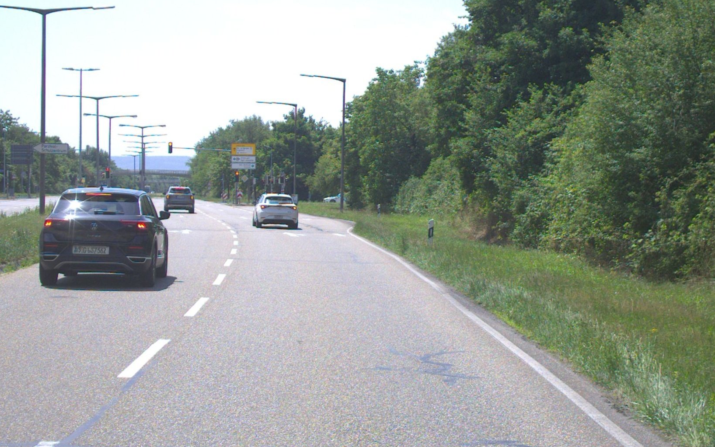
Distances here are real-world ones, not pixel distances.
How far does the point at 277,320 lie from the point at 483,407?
7265 mm

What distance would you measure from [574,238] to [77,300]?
22237 millimetres

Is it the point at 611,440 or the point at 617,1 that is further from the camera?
the point at 617,1

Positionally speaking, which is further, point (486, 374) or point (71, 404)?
point (486, 374)

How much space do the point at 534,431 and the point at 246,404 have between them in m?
2.24

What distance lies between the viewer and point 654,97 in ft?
99.1

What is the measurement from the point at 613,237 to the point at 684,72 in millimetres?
5002

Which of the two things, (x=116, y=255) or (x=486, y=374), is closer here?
(x=486, y=374)

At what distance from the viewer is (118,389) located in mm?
11636

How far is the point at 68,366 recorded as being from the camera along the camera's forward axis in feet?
42.8

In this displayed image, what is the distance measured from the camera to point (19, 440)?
913 centimetres

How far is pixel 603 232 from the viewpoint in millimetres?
32736

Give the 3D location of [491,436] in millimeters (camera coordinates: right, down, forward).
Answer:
(875, 1384, 9813)

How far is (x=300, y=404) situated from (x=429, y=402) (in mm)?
1002

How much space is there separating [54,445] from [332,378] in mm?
3906

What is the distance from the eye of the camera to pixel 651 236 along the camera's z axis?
1157 inches

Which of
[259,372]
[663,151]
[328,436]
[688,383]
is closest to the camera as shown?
[328,436]

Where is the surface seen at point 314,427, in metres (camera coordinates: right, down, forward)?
(-0.29, 1.35, 9.96)

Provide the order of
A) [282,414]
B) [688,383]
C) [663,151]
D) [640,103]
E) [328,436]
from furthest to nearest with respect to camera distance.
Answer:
[640,103]
[663,151]
[688,383]
[282,414]
[328,436]

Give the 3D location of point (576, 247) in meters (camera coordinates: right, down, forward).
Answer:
(5.55, 0.62, 38.08)

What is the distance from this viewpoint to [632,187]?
32.1 m

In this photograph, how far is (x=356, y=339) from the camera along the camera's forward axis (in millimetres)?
16169

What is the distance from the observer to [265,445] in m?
9.13
